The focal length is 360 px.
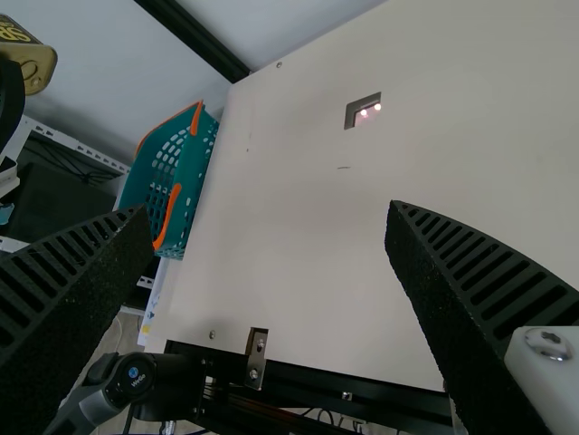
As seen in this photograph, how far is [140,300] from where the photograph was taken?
1.515m

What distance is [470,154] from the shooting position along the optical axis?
1.367 ft

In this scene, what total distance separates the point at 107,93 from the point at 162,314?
742 mm

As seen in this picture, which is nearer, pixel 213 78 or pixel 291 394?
pixel 291 394

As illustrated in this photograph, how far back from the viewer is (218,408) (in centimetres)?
54.3

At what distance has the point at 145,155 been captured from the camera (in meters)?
0.991

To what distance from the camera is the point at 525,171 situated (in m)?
0.371

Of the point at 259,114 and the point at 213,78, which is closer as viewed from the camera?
the point at 259,114

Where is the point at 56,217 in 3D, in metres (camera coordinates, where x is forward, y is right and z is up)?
(1.219, -0.809, -0.002)

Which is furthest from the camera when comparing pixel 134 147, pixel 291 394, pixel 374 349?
pixel 134 147

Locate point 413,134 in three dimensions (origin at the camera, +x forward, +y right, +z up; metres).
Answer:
(0.479, 0.167, 0.112)

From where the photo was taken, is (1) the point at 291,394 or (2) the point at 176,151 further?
(2) the point at 176,151

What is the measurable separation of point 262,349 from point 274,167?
314mm

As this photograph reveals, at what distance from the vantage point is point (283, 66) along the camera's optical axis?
759 millimetres

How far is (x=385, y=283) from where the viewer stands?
0.427 metres

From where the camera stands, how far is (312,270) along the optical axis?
1.663 feet

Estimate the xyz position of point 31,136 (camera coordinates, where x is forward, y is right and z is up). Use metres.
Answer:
(1.158, -0.854, 0.266)

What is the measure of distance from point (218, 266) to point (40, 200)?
912 mm

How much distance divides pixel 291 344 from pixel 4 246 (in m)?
1.077

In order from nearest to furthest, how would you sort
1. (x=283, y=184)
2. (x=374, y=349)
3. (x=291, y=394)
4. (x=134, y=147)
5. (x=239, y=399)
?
(x=374, y=349) < (x=291, y=394) < (x=239, y=399) < (x=283, y=184) < (x=134, y=147)

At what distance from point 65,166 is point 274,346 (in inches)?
50.20

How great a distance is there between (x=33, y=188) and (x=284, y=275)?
1.097 meters

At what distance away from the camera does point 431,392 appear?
14.00 inches
